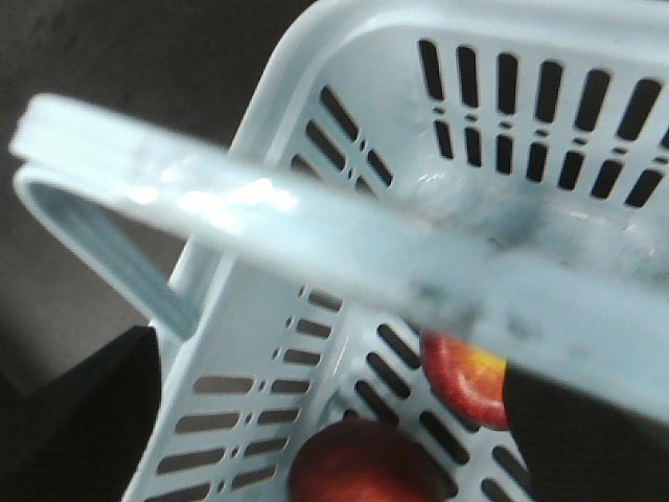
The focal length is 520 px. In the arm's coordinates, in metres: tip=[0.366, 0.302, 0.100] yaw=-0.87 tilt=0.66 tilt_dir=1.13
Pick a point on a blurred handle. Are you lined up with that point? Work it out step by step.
Blurred handle: at (315, 263)
Going straight down, the gripper lands at: (420, 362)
Offset right in the image ≈ 0.011 m, ignoring height (the point only appears left of the landing spot because of the viewpoint)
Offset up in the image ≈ 0.016 m
Image right, in the arm's axes = (cos(yaw), sin(yaw)) = (cos(-0.87), sin(-0.87)) = (0.645, -0.764)
Image up, in the arm's axes = (-sin(yaw), cos(yaw)) = (0.764, 0.645)
Move = offset right * image right + offset up * image up = 0.011 * (0.645, -0.764) + 0.016 * (0.764, 0.645) = (0.019, 0.002) m
Target = tip + move = (0.366, 0.302) + (0.019, 0.002) = (0.385, 0.304) m
Distance to move = sqrt(0.019^2 + 0.002^2) = 0.019 m
Lined up (within 0.02 m)? 0.019 < 0.02, so yes
